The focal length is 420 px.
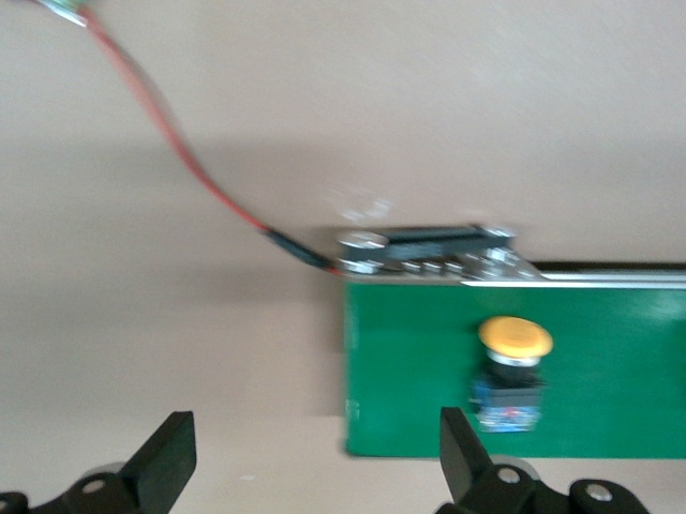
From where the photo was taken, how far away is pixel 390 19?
0.914 feet

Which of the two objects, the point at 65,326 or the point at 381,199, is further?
the point at 65,326

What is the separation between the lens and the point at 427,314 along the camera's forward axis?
11.21 inches

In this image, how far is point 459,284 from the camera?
0.277 m

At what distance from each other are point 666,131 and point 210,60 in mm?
334

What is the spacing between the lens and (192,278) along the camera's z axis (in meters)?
0.348

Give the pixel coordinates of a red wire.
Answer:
[194, 161]

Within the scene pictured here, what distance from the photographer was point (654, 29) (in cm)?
28.0

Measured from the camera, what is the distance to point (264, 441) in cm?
41.2

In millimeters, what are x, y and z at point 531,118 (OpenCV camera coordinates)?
(135, -105, 301)

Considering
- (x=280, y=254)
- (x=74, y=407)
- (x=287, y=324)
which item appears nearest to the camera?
(x=280, y=254)

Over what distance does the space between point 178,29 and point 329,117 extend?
0.385 ft

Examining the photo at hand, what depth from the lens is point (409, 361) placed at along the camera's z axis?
29.8cm

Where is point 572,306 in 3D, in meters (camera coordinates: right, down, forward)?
(0.154, 0.031, 0.281)

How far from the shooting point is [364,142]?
12.14 inches

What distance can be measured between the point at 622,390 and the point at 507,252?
13.3 centimetres

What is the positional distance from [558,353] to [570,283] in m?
0.054

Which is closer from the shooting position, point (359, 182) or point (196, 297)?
point (359, 182)
